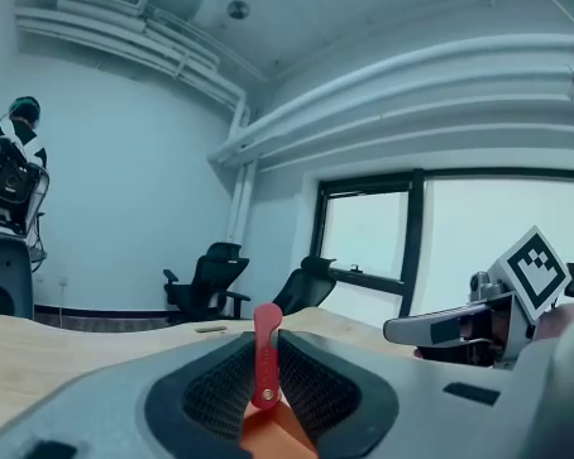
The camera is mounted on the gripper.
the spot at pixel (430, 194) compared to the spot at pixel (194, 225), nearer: the spot at pixel (430, 194)
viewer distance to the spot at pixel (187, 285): 5.8 ft
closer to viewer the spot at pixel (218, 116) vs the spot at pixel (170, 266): the spot at pixel (170, 266)
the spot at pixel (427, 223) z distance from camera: 4.2 ft
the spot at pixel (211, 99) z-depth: 7.0 ft
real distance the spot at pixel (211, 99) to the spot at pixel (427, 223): 8.9 ft
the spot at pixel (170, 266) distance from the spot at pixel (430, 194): 8.3 ft
